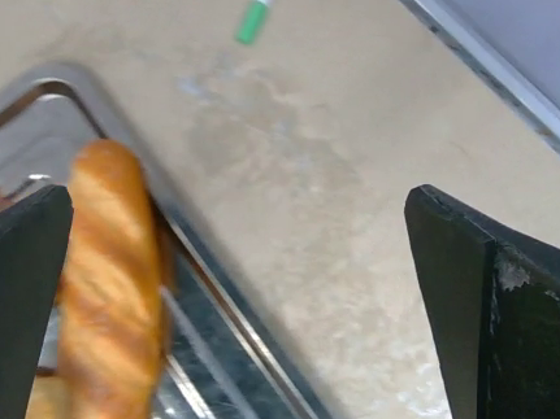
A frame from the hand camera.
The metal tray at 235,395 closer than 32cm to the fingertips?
yes
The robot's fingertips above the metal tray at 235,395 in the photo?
yes
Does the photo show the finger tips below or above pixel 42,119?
below
